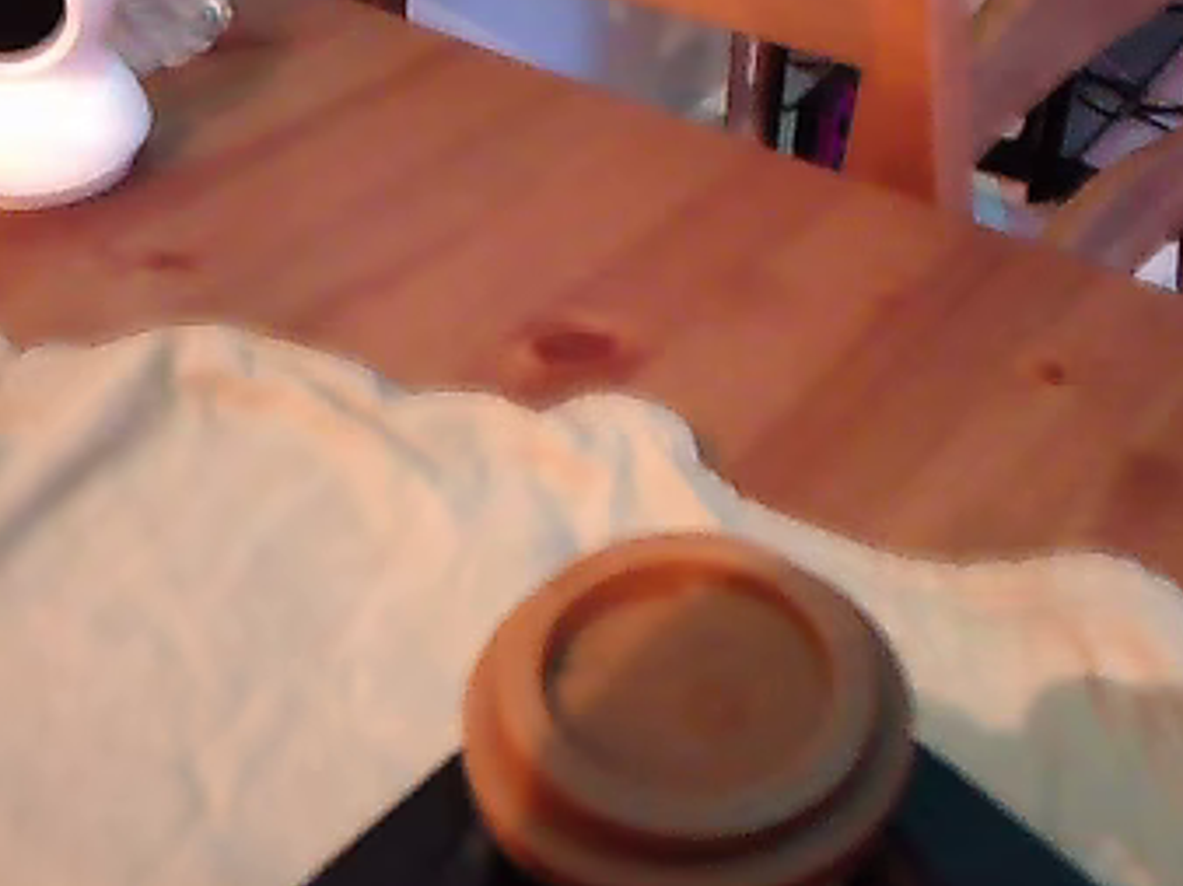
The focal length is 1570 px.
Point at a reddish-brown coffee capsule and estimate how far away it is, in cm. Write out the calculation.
Position in the image: (691, 719)
Endpoints: (473, 673), (846, 867)
Size in the image = sqrt((846 - 473)^2 + (867 - 673)^2) = 420 px
True size ≈ 2.7 cm
Distance from the camera = focal length * true size / size in the image = 1570 * 2.7 / 420 = 10.1 cm
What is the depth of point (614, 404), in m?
0.449
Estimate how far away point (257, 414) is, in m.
0.453
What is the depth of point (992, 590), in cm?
40.4
